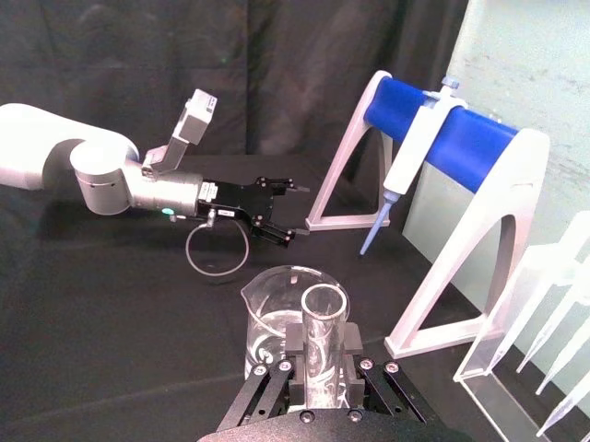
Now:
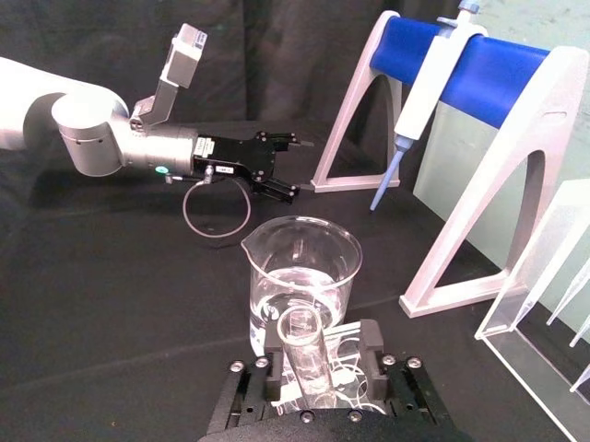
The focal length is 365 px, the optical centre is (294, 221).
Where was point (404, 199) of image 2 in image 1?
[393, 239]
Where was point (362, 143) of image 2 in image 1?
[356, 181]
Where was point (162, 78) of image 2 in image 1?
[174, 135]
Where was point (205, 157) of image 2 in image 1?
[208, 201]
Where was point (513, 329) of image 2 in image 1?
[489, 372]
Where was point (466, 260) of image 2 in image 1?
[449, 303]
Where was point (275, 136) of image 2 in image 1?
[274, 181]
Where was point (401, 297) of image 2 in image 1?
[386, 339]
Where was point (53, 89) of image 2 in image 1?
[72, 135]
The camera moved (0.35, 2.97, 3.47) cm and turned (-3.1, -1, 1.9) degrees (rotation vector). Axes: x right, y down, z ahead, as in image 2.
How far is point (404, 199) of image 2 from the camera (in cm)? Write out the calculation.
Same point in image 1: (393, 239)
Lens distortion: small
Corrected for the turn = (393, 239) rotated by (3.1, 1, -1.9) degrees = (400, 216)
Parallax in y = 216 - 199 = 17 px
Pixels from centre = 216 - 221 = -5 px
Depth = (focal length * move down - pixels from centre * move ahead) / parallax = (365 * 2.97 - (-5) * 3.47) / 17 = (1084.05 - (-17.35)) / 17 = 1101.4 / 17 = 64.8 cm
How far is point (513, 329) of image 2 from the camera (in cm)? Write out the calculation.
Same point in image 1: (489, 372)
Lens distortion: small
Corrected for the turn = (489, 372) rotated by (3.1, 1, -1.9) degrees = (498, 344)
Parallax in x = 498 - 513 = -15 px
Pixels from centre = 498 - 294 = 204 px
Depth = (focal length * move right - pixels from centre * move ahead) / parallax = (365 * 0.35 - 204 * 3.47) / (-15) = (127.75 - 707.88) / (-15) = -580.13 / (-15) = 38.7 cm
